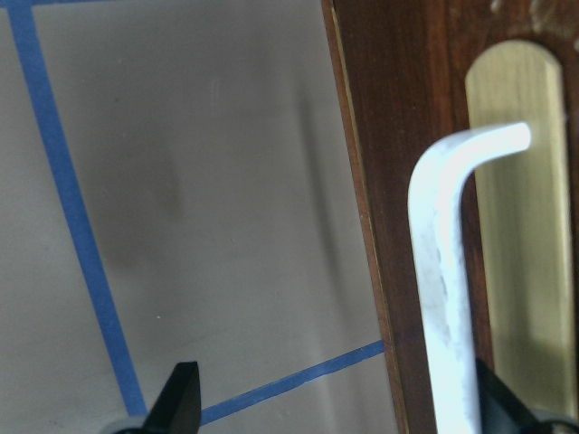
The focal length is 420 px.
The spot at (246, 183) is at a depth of 0.245 metres.
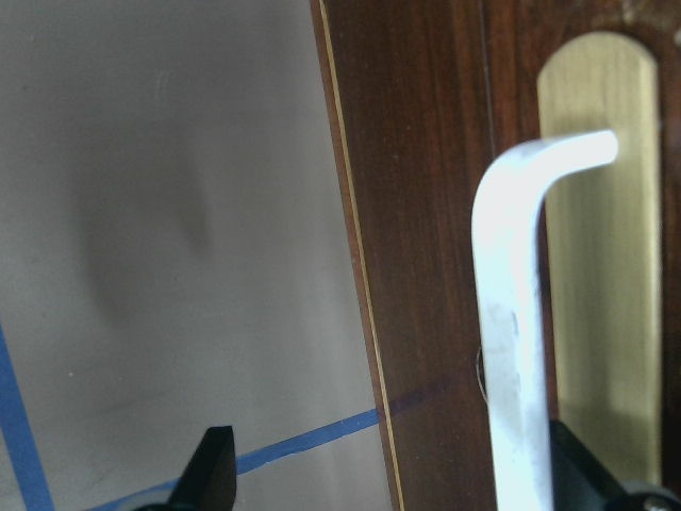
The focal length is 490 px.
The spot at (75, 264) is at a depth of 0.208 metres.
